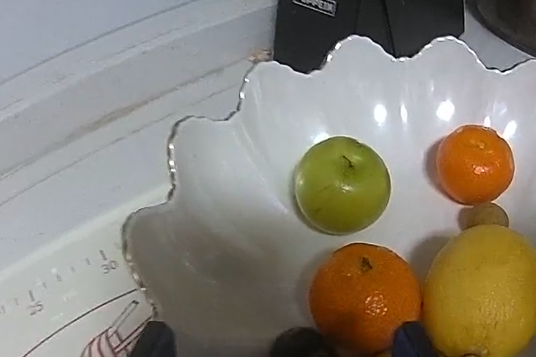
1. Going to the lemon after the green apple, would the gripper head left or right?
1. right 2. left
1. right
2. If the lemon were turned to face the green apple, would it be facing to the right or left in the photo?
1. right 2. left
2. left
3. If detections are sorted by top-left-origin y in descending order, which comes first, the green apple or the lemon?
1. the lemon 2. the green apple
1. the lemon
